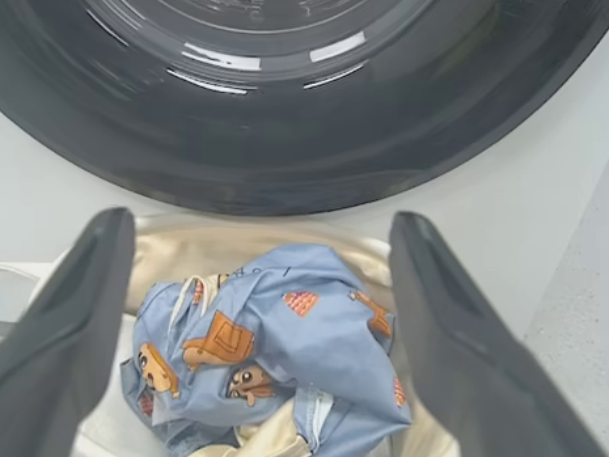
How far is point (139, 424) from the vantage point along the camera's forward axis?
1.679 feet

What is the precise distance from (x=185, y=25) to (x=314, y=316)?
0.237m

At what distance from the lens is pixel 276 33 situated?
1.597 feet

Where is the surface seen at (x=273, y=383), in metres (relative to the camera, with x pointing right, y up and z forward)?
(-0.023, -0.110, 0.479)

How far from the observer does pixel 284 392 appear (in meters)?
0.480

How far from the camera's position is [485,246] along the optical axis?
1.950 feet

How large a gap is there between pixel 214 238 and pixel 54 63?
0.665 feet

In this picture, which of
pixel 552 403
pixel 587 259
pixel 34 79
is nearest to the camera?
pixel 552 403

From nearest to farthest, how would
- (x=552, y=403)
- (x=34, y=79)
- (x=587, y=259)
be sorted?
(x=552, y=403) < (x=34, y=79) < (x=587, y=259)

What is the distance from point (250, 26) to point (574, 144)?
10.76 inches

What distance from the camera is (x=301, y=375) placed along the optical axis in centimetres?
44.8

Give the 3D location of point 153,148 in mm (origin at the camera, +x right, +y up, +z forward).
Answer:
(-113, 60, 481)

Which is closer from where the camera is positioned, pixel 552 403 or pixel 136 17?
pixel 552 403

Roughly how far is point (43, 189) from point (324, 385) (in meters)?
0.300

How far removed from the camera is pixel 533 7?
0.410 meters

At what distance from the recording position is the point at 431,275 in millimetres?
88

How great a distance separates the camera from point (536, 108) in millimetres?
452

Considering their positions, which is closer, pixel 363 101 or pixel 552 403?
pixel 552 403

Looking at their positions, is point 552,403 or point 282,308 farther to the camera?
point 282,308

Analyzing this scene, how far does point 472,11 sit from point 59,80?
0.291 metres

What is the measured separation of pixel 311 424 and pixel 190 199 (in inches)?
7.50

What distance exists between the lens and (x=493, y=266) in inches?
23.98

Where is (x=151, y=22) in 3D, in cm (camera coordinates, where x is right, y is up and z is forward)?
(-11.6, 15.5, 47.3)
